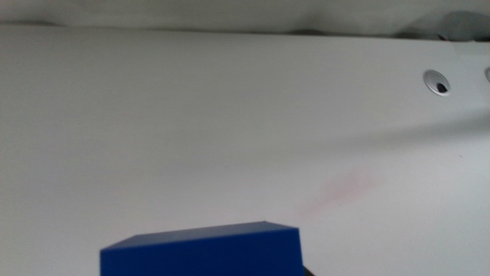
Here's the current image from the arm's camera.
Prompt: Considering only the round grey grommet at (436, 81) and the blue cube at (247, 249), is the blue cube at (247, 249) in the foreground or the background?
[a] the background
[b] the foreground
Response: b

Prompt: If air were blown at the round grey grommet from the outside inward toward the photo's middle, which way would the round grey grommet be pushed, left or right?
[a] left
[b] right
Response: a

Prompt: If this photo were rotated 180 degrees, which side of the blue cube at (247, 249) would the round grey grommet be on: right or left?
[a] left
[b] right
Response: a

Prompt: Working up from the photo's lower edge, would the round grey grommet be met later than the blue cube at (247, 249)?
[a] no
[b] yes
Response: b

